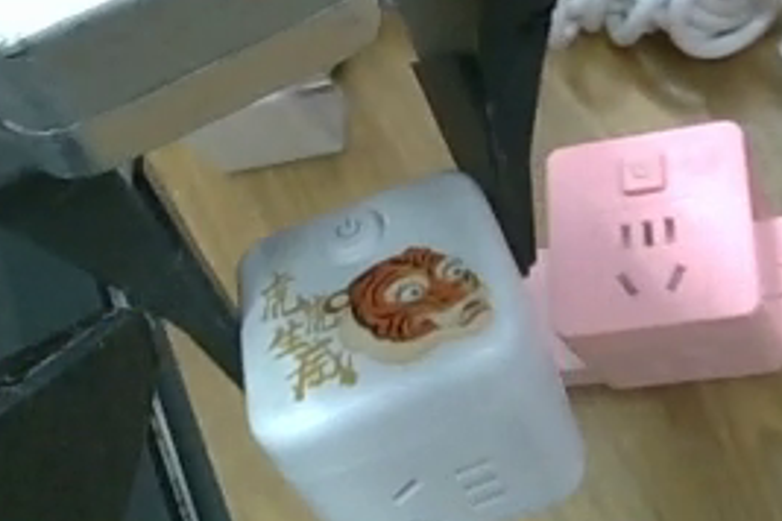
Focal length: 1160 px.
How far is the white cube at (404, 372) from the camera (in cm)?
21.8
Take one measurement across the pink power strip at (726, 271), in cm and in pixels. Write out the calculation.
Actual size ≈ 7.8 cm
Edge pixels: (702, 124), (744, 375)
Apparent size = √((744 − 702)² + (375 − 124)²) = 254 px
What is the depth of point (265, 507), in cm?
42.8
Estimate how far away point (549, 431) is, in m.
0.24
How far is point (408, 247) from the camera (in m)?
0.24
